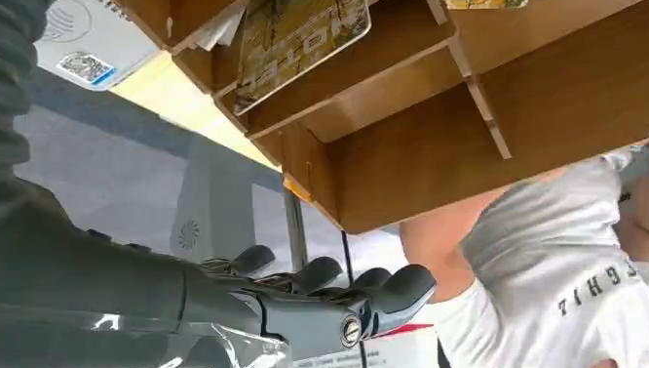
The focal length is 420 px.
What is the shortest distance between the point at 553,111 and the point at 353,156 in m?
0.10

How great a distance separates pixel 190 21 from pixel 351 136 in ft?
0.38

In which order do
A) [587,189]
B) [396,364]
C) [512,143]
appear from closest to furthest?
[512,143]
[587,189]
[396,364]

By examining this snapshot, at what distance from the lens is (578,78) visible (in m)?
0.19

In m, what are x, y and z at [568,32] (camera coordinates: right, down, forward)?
(0.114, -0.071, 0.200)

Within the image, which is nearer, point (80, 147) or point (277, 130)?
point (277, 130)

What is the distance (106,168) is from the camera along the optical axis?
1.90 metres

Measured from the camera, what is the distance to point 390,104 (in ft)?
0.76

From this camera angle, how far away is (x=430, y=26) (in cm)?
15.3

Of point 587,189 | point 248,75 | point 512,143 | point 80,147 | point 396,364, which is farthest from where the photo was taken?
point 396,364

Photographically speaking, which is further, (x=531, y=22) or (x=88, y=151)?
(x=88, y=151)

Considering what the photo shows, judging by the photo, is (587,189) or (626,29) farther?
(587,189)

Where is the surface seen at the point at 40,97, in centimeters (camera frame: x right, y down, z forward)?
(-96.8, -29.6, 138.7)

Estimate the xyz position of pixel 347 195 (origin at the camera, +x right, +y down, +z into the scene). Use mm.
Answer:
(13, 7, 239)

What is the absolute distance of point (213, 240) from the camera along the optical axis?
4.172ft

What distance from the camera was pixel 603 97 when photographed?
0.19 metres

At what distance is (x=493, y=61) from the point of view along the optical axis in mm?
212

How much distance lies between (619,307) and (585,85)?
67.8cm

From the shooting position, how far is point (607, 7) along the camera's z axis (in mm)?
190

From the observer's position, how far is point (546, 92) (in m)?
0.20

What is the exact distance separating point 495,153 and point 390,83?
0.205 ft

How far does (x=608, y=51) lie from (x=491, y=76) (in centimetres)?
4.9

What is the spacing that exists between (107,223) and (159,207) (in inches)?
14.83
